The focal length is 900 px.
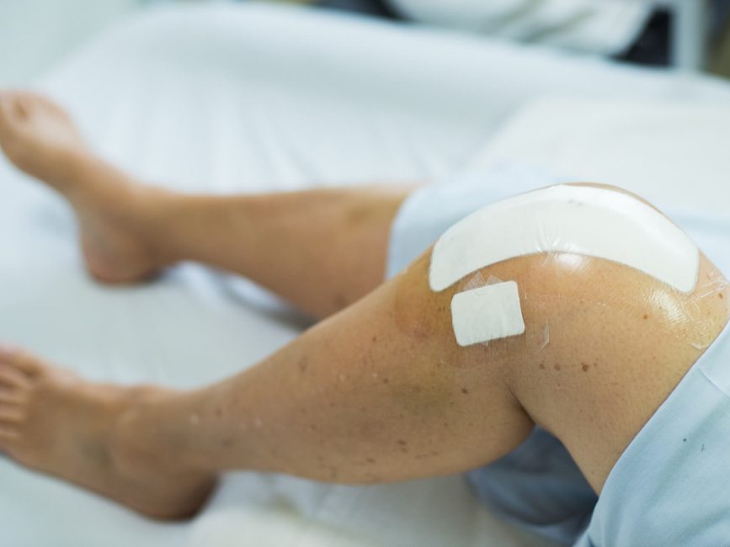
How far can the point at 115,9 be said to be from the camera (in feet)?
7.05

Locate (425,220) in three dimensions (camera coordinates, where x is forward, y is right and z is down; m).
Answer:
(0.89, 0.06, -0.05)

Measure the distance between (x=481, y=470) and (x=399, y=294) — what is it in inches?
9.3

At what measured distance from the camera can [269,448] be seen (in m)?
0.80

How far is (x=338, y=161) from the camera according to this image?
136cm

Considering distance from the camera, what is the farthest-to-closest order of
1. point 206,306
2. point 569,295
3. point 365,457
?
1. point 206,306
2. point 365,457
3. point 569,295

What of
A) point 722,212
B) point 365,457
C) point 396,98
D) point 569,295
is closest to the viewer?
point 569,295

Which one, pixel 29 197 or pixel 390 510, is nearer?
pixel 390 510

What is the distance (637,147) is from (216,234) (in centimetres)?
54

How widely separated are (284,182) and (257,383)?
579mm

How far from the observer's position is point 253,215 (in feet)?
3.51

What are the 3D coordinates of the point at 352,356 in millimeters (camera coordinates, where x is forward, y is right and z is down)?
(727, -10, 67)

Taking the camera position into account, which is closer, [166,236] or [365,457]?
[365,457]

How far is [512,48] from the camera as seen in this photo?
1.51m

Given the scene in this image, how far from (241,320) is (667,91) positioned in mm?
751

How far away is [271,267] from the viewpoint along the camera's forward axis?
1065 millimetres

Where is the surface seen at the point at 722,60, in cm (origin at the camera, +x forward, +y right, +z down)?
(224, 90, -54)

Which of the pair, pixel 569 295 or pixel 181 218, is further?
pixel 181 218

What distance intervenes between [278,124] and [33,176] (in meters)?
0.39

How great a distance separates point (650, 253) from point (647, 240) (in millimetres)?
11

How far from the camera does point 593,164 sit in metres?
1.09

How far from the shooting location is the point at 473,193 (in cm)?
88

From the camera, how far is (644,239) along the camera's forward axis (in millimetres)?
647
